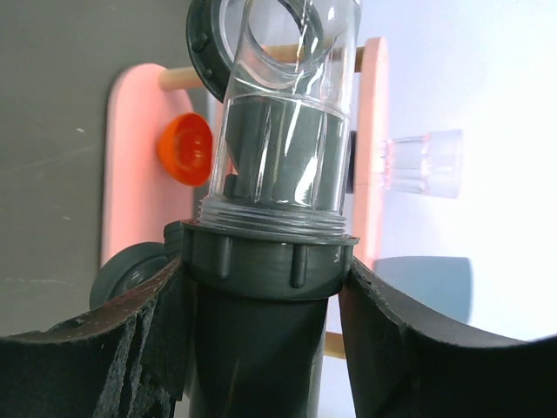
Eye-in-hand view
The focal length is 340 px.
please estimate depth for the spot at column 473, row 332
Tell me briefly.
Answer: About 7.1 cm.
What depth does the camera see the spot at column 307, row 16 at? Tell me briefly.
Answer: The depth is 12.0 cm.
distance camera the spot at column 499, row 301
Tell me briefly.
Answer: Roughly 58.1 cm from the viewpoint.
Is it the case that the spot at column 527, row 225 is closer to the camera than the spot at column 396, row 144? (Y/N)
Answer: N
